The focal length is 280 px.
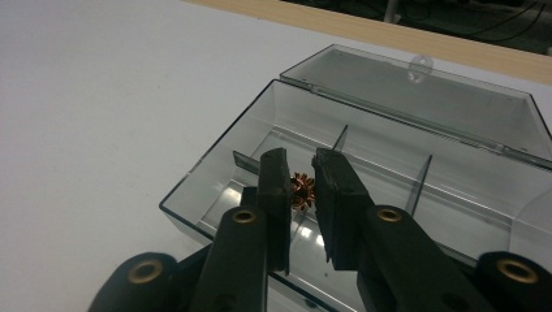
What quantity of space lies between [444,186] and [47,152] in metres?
0.32

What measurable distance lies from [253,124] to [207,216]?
7.3cm

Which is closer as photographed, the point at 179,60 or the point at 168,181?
the point at 168,181

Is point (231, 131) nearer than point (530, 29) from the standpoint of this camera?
Yes

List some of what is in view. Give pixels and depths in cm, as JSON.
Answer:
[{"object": "box", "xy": [363, 161], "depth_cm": 21.3}]

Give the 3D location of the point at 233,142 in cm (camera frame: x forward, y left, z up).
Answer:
(19.2, 2.8, 0.9)

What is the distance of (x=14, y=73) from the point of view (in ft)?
1.07

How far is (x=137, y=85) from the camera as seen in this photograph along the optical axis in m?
0.30

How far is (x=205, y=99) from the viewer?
0.899ft

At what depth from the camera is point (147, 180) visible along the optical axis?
8.59 inches

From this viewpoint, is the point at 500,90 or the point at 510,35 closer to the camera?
the point at 500,90

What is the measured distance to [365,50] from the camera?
311 millimetres

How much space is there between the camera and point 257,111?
0.20m

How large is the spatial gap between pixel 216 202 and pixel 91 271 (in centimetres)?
8.7

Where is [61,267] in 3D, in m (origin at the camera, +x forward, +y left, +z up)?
(0.179, 0.136, -0.071)

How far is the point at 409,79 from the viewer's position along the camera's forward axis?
0.27 meters

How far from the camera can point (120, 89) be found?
0.29 metres

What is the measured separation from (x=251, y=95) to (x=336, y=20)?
183 mm
